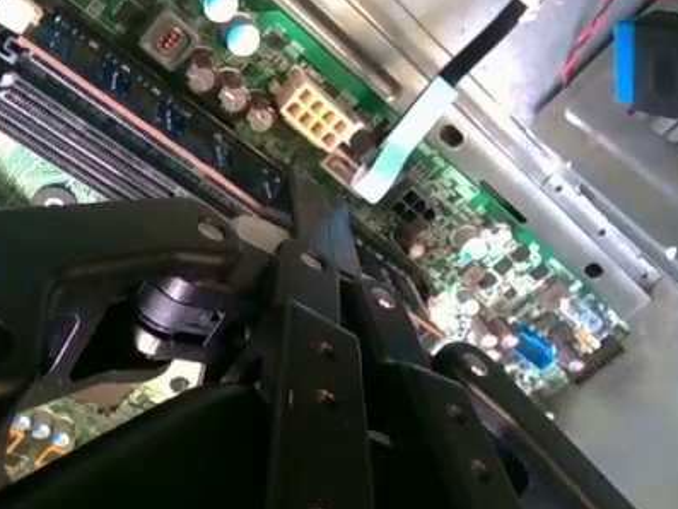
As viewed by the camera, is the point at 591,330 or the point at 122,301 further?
the point at 591,330

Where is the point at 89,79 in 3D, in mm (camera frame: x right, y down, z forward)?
(-51, -36, 133)

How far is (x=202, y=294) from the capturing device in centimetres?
10.9

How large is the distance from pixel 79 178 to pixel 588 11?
0.154 meters

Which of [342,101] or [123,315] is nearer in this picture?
[123,315]

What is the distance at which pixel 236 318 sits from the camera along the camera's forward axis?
113 mm

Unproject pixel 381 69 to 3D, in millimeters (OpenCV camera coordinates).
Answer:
(12, -52, 191)

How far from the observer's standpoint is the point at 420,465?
85mm

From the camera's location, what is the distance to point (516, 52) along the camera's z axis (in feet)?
0.672

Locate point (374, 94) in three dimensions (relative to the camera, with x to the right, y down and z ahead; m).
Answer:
(0.010, -0.043, 0.184)

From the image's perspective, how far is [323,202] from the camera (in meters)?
0.164

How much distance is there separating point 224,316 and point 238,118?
78 millimetres

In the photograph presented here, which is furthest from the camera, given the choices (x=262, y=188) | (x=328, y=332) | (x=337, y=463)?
(x=262, y=188)

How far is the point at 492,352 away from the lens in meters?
0.239

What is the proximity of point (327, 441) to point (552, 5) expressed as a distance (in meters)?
0.166

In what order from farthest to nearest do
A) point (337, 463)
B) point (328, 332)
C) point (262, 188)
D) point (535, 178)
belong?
point (535, 178), point (262, 188), point (328, 332), point (337, 463)

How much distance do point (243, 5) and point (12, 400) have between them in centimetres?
12.3

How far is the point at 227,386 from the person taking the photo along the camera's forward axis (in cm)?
8.9

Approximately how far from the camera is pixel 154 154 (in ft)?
0.585

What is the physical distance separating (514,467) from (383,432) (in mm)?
26

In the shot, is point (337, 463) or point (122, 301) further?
point (122, 301)

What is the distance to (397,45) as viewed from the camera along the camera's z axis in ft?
0.630

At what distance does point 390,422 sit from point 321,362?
1.4cm
